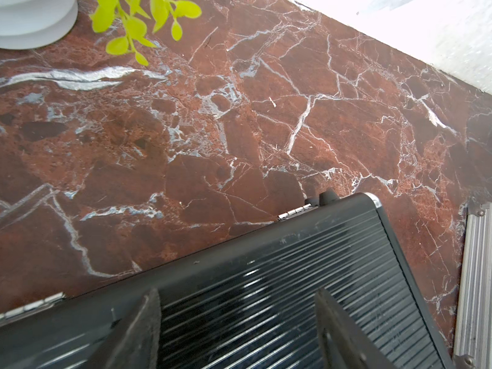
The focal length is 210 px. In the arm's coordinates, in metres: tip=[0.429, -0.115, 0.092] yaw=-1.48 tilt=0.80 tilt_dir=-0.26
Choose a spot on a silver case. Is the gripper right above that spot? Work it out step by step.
Silver case: at (477, 271)
Spot straight below the gripper: (235, 291)
Offset right in the picture ≈ 0.320 m
Offset up in the picture ≈ -0.007 m (measured in the arm's xy plane; from this camera angle, the point appears above the landing spot)
Picture right, in the arm's axes = (cos(yaw), sin(yaw)) = (cos(-1.48), sin(-1.48)) = (0.091, -0.996)
Picture up, in the arm's axes = (-sin(yaw), cos(yaw)) = (0.996, 0.091)
Move = offset right · picture right + offset up · picture up = 0.320 · (0.091, -0.996) + (-0.007) · (0.996, 0.091) = (0.022, -0.319) m
New position = tip + move = (0.429, -0.115) + (0.022, -0.319) = (0.451, -0.434) m
Distance to move = √(0.022² + (-0.319)²) = 0.320 m
Lined up (within 0.02 m)? 0.320 ≥ 0.02, so no
